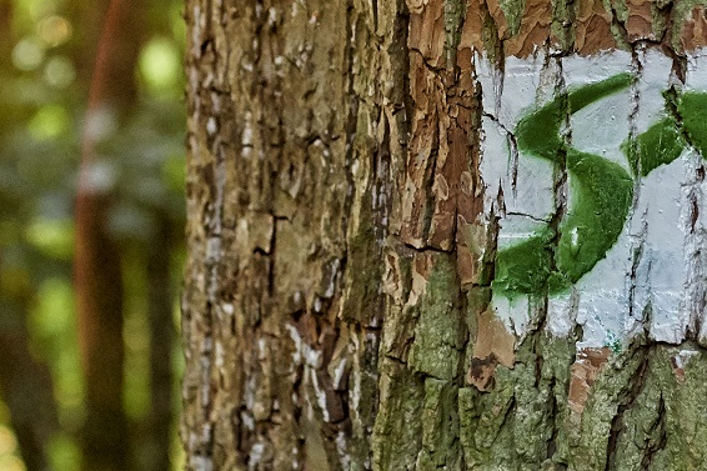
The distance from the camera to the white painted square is 0.65 m.
